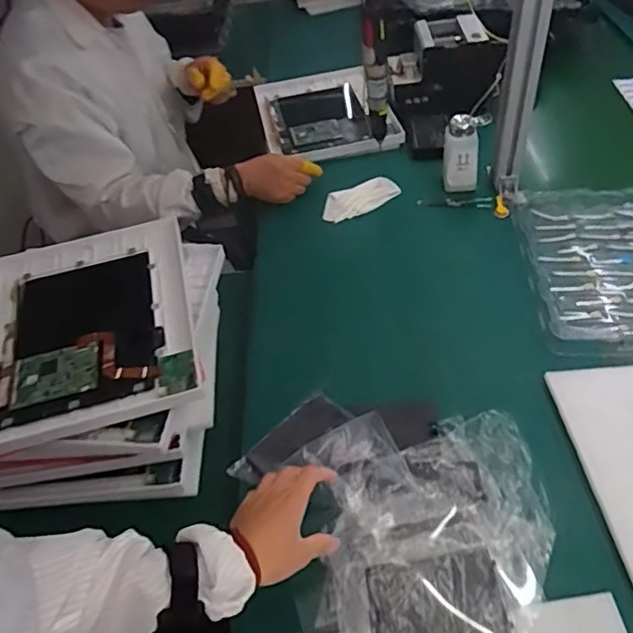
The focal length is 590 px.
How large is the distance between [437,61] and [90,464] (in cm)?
87.2

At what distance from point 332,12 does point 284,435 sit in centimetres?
129.6

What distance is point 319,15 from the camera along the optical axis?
157.4 cm

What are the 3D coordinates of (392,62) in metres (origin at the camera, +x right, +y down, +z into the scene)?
(0.150, -0.499, 1.130)

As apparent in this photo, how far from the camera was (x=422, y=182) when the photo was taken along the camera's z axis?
3.252 ft

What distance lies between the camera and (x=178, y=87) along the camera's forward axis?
1158mm

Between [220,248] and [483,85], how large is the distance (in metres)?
0.611

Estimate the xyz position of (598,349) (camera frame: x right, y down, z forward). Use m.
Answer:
(0.352, 0.041, 0.732)

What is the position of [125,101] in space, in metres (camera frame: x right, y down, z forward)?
(-0.330, -0.371, 1.001)

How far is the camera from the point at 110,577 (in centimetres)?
42.4

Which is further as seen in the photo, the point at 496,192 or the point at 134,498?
the point at 496,192

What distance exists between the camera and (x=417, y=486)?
0.621 metres

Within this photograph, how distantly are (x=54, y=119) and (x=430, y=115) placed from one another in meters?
0.669

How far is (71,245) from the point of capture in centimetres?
79.1

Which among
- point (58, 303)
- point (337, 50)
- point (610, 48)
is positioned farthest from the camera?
point (337, 50)

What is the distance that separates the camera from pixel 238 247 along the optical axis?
3.391 ft

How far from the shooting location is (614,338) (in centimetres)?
73.9

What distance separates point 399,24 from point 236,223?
621 mm

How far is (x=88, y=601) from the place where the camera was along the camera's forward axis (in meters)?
0.408

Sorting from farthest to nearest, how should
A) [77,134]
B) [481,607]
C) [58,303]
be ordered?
[77,134]
[58,303]
[481,607]

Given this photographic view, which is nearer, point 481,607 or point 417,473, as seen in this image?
point 481,607

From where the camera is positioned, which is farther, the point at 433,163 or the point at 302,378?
the point at 433,163

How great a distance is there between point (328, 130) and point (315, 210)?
0.212 meters
